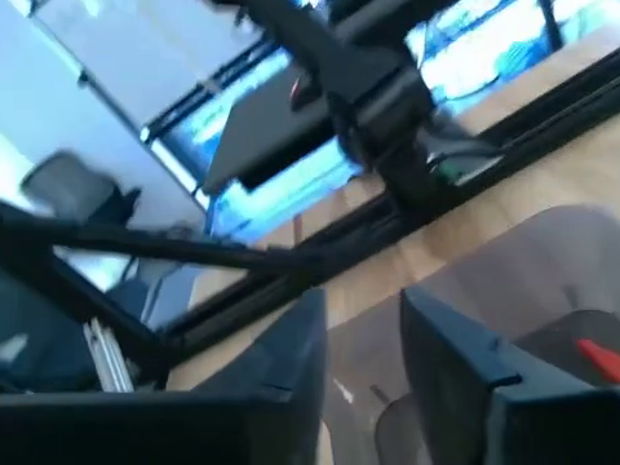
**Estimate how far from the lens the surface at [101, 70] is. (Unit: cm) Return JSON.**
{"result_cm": 272.1}

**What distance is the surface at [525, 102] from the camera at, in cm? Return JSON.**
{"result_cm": 46.1}

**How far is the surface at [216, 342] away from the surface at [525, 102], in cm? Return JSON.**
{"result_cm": 44.4}

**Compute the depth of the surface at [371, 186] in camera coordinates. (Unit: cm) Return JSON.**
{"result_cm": 54.2}

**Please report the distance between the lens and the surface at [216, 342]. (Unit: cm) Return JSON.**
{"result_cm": 48.6}

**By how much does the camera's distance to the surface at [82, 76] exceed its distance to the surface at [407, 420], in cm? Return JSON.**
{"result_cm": 247.1}

